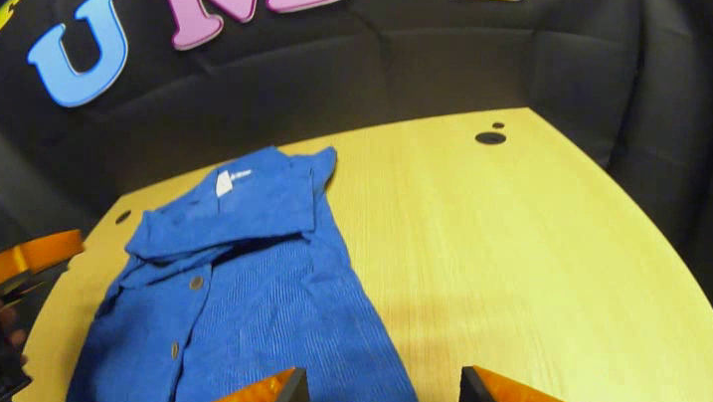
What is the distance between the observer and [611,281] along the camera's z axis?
216 millimetres

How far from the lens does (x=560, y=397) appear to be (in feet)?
0.491

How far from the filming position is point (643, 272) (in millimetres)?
209

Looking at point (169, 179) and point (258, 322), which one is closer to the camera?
point (258, 322)

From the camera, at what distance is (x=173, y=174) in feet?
2.327

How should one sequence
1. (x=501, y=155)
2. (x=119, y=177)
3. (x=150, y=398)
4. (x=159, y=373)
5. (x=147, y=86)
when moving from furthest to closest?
(x=119, y=177) > (x=147, y=86) > (x=501, y=155) > (x=159, y=373) > (x=150, y=398)

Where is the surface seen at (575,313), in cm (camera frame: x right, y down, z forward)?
(18.3, 10.1, 20.5)

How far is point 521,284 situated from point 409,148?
336 millimetres

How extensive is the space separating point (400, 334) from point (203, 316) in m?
0.206

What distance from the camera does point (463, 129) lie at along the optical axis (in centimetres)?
54.9

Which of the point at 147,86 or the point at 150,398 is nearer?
the point at 150,398

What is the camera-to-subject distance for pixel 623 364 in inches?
5.84

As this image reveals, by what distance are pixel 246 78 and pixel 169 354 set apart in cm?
54.2

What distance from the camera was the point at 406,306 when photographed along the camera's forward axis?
0.860ft

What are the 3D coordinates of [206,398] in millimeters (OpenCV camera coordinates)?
(-135, 187, 204)

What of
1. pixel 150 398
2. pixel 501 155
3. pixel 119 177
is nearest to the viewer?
pixel 150 398

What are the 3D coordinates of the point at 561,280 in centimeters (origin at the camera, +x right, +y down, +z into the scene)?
(18.6, 7.6, 23.8)

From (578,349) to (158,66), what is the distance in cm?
81.0

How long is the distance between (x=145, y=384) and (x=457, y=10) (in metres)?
0.754

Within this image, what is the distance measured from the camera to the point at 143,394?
210 mm

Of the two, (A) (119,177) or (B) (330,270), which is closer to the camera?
(B) (330,270)

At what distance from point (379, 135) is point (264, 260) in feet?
1.191

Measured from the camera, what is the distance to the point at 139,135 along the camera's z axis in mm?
620
